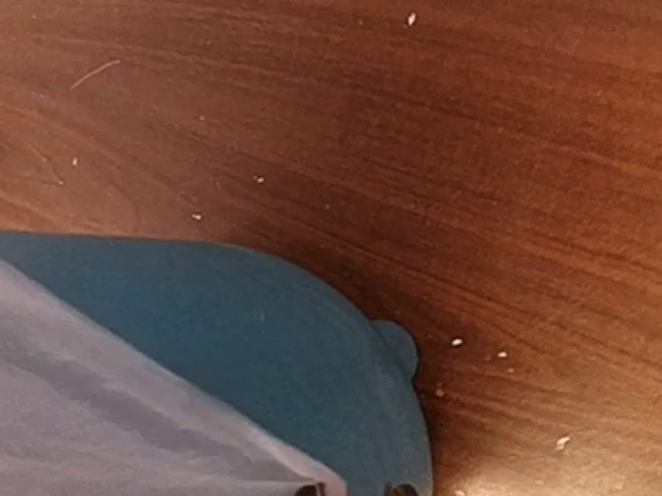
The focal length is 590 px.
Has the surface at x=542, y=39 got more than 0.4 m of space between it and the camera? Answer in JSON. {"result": false}
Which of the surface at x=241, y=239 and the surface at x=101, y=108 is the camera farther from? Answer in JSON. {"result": "surface at x=101, y=108"}
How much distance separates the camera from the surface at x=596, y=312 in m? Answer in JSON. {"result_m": 0.231}
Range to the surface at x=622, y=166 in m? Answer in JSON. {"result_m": 0.222}
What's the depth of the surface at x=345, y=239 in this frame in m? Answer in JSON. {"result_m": 0.285}
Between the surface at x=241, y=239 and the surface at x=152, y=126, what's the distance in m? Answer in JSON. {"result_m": 0.096}
